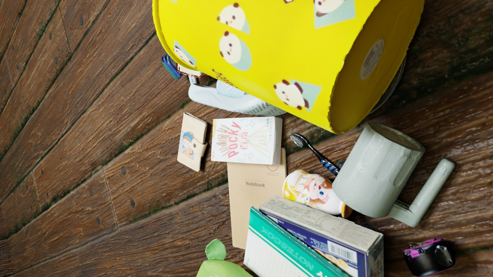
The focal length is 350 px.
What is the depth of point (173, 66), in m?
0.76
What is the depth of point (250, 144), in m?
0.65
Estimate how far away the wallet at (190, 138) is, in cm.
77.9
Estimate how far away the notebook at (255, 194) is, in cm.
67.6
